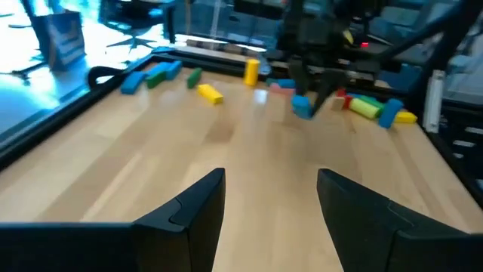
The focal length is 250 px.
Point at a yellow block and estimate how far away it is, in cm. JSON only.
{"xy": [207, 91], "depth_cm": 55.3}
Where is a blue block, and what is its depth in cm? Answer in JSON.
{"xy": [393, 106], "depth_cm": 52.1}
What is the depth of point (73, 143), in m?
0.388
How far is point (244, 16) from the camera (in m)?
1.001
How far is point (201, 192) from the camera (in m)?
0.079
